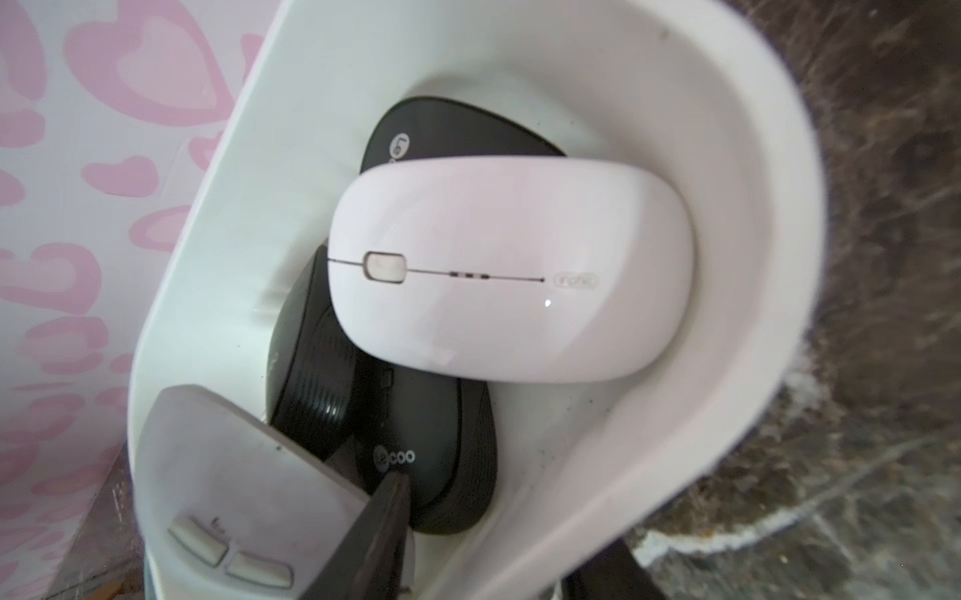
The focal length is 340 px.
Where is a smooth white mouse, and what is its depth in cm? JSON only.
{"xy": [508, 267], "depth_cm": 8.5}
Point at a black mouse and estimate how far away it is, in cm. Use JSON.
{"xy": [425, 428], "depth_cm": 12.0}
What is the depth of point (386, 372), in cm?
12.9
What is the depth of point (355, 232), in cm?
10.1
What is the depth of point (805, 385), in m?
0.094
